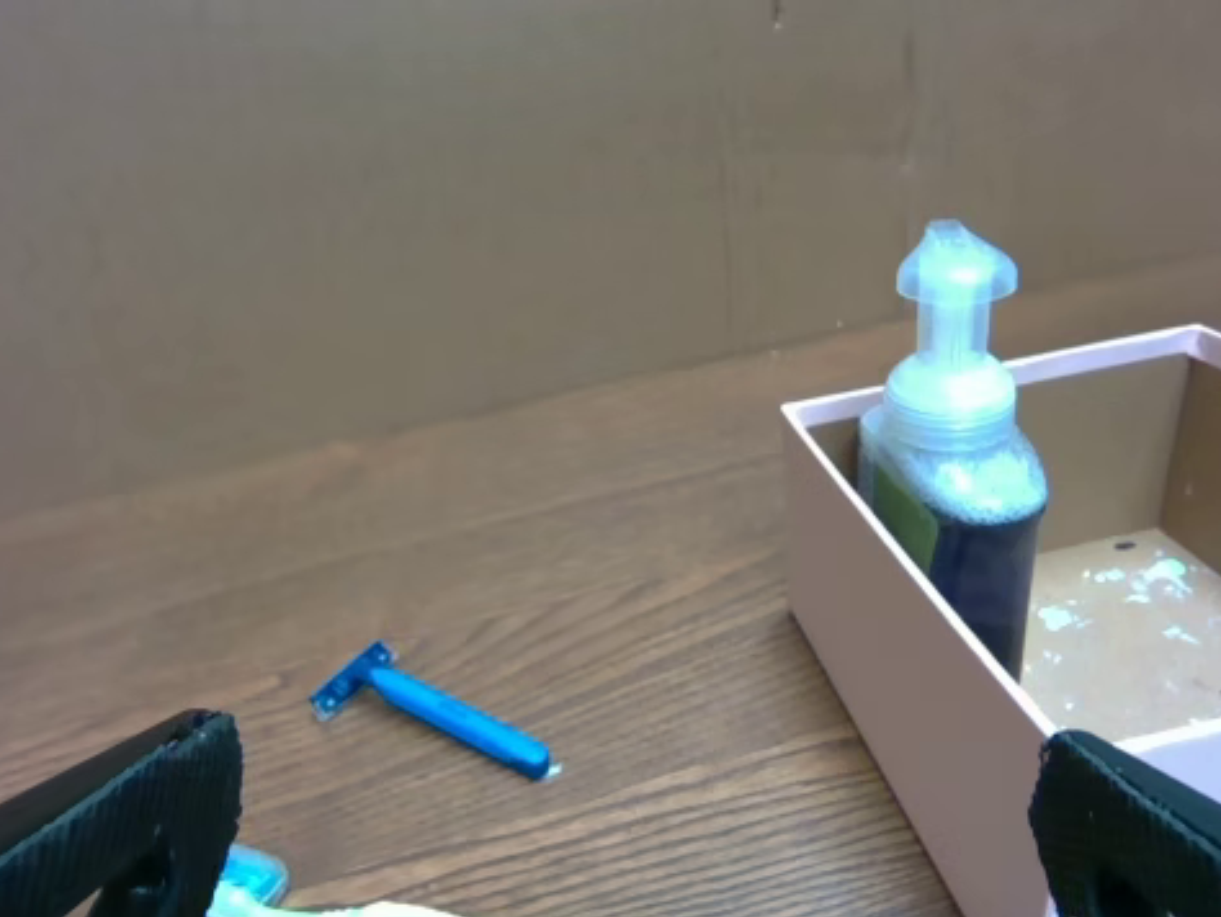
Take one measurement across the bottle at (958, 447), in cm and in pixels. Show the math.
Physical span ~ 6.0 cm
Edges: (860, 442), (1035, 452)
Span in pixels = sqrt((1035 - 860)**2 + (452 - 442)**2) = 175 px
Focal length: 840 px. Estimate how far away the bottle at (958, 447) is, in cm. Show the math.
Depth = focal length * physical span / span in pixels = 840 * 6.0 / 175 = 28.8 cm
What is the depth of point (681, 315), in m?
0.625
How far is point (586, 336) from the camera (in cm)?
61.3
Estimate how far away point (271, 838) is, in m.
0.306
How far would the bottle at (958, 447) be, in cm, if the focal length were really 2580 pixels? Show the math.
Depth = focal length * physical span / span in pixels = 2580 * 6.0 / 175 = 88.5 cm
